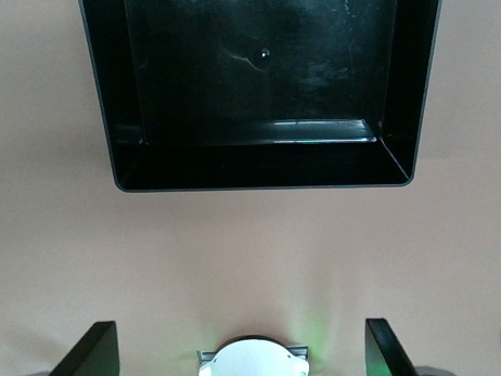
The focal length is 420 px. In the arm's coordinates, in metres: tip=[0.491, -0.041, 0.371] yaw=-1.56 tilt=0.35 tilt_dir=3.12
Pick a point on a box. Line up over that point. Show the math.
Box: at (260, 62)
Going straight down, the gripper lands at: (260, 81)
Offset right in the image ≈ 0.001 m
Offset up in the image ≈ 0.023 m
Image right, in the arm's axes = (cos(yaw), sin(yaw)) = (cos(-1.56), sin(-1.56)) = (0.011, -1.000)
Image up, in the arm's axes = (-sin(yaw), cos(yaw)) = (1.000, 0.011)
Move = offset right × image right + offset up × image up = 0.001 × (0.011, -1.000) + 0.023 × (1.000, 0.011) = (0.023, -0.001) m
New position = tip + move = (0.491, -0.041) + (0.023, -0.001) = (0.514, -0.042) m
Distance to move = √(0.023² + (-0.001)²) = 0.023 m
Already lined up (within 0.02 m)? 0.023 ≥ 0.02, so no
